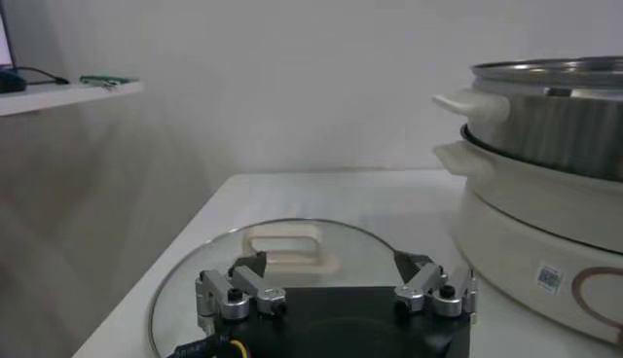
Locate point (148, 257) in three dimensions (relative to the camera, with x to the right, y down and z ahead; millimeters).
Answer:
(-437, 197, 835)

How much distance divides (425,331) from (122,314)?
0.327 m

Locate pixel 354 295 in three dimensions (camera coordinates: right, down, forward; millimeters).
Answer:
(20, 57, 161)

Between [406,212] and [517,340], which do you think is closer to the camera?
[517,340]

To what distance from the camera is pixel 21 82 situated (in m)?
0.429

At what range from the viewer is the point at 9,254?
86.5cm

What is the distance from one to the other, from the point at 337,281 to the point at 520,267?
183 millimetres

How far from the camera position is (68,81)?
0.668 metres

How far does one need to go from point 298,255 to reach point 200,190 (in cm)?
47.9

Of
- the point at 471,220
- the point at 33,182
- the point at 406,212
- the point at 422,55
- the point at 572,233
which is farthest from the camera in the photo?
the point at 33,182

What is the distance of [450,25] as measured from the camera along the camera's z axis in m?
0.583

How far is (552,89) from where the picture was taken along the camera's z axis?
235 millimetres

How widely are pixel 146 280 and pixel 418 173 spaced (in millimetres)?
519

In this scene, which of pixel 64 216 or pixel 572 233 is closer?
pixel 572 233

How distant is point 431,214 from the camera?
1.639 ft

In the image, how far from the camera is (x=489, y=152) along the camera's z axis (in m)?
0.295

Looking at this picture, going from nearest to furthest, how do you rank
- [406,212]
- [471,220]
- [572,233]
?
[572,233]
[471,220]
[406,212]

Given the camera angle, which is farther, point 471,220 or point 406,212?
point 406,212

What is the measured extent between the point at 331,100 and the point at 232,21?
9.54 inches

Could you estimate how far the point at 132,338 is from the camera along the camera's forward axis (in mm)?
303

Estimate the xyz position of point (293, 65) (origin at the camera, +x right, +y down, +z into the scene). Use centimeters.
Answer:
(-4.2, -23.0, 63.1)

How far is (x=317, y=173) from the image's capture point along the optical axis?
691 mm

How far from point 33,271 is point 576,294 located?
1189 millimetres
